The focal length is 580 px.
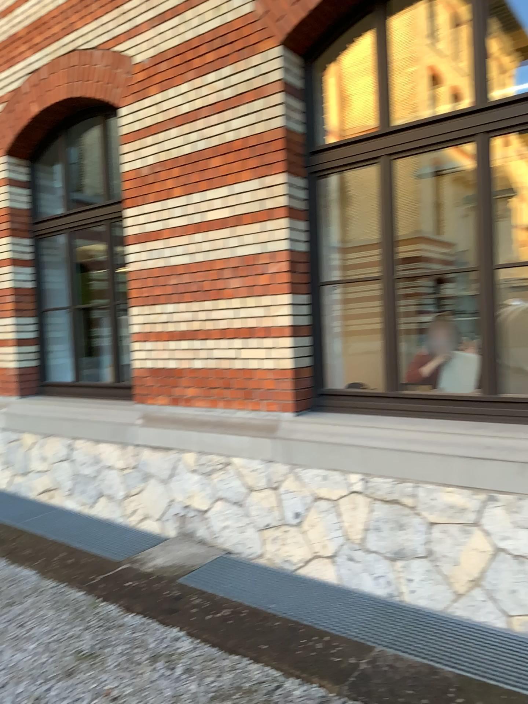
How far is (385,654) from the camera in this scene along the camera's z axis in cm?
269

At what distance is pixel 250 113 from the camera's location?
12.7ft

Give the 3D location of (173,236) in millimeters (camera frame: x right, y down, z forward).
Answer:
(-669, -805, 4355)

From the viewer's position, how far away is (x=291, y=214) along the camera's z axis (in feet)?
12.4

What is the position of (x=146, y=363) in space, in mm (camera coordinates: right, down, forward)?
(-929, 149, 4629)

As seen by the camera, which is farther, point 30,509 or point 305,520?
point 30,509

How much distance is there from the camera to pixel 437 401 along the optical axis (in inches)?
140

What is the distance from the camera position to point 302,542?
365cm

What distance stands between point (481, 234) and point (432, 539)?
171 centimetres

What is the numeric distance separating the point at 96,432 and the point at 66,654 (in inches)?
87.5

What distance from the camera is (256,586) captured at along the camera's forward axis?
3424mm

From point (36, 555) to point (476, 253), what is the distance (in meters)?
3.39

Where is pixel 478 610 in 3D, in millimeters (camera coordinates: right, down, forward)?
(1109, 1368, 2998)

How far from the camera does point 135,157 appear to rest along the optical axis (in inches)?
180

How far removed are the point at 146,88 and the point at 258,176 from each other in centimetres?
139

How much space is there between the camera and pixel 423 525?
10.4 feet

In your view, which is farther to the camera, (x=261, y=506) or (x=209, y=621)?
(x=261, y=506)

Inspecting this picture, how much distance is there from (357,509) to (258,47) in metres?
3.00

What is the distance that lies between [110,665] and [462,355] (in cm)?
272

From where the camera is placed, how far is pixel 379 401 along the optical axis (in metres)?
3.66

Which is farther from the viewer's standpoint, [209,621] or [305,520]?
[305,520]

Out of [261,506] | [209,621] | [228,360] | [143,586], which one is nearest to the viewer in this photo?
[209,621]

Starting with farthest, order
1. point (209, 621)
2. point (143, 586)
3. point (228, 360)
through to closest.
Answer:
point (228, 360) → point (143, 586) → point (209, 621)
